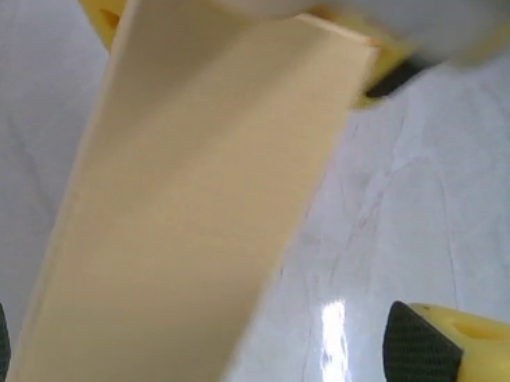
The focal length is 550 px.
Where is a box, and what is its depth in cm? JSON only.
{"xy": [200, 209], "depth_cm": 10.6}
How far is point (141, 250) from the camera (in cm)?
10.7
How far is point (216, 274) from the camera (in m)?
0.11
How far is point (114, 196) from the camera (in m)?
0.10
